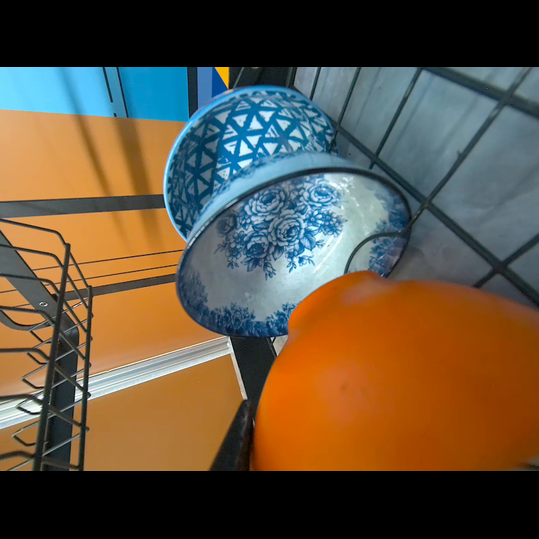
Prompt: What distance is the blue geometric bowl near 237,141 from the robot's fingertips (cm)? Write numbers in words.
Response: Thirteen centimetres

